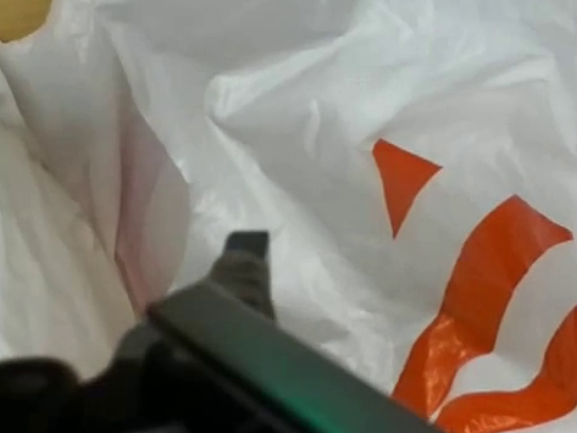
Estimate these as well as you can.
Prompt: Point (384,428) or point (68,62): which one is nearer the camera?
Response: Point (384,428)

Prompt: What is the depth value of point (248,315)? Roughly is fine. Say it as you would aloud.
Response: Eleven centimetres

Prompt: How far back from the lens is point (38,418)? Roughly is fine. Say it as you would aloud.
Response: Ten centimetres

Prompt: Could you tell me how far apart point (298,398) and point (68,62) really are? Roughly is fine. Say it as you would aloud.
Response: Thirty-two centimetres

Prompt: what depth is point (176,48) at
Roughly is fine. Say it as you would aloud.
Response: Thirty-six centimetres

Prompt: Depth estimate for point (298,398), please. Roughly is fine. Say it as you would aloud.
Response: Ten centimetres

